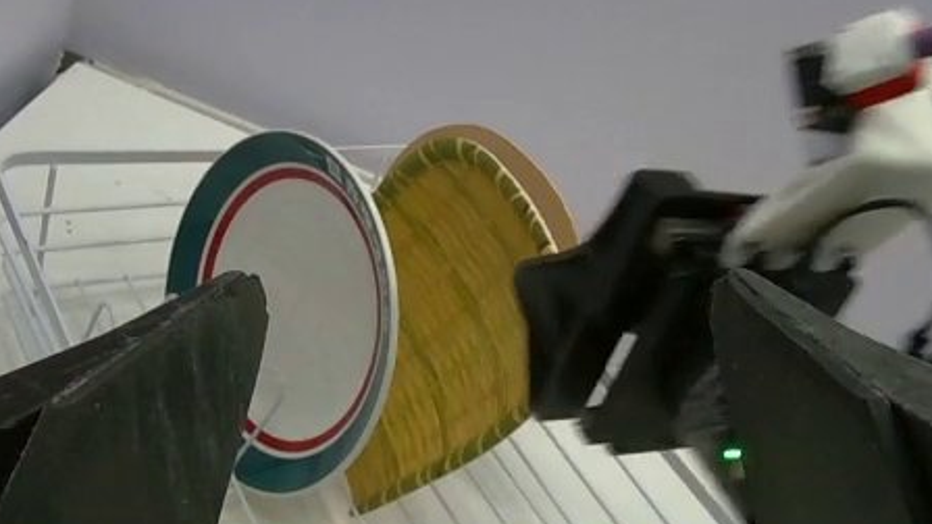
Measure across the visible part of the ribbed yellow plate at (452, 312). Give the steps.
Real span ≈ 18.2 cm
Edges: (438, 477), (471, 140)
Span in pixels = √((471 - 438)² + (477 - 140)²) = 339 px
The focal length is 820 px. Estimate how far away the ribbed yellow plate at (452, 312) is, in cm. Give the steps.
Depth = focal length · real span / span in pixels = 820 · 18.2 / 339 = 44.0 cm
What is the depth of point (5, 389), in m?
0.09
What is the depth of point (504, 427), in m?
0.41
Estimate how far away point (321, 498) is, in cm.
48.7
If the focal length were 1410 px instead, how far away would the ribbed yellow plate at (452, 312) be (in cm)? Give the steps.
Depth = focal length · real span / span in pixels = 1410 · 18.2 / 339 = 75.7 cm
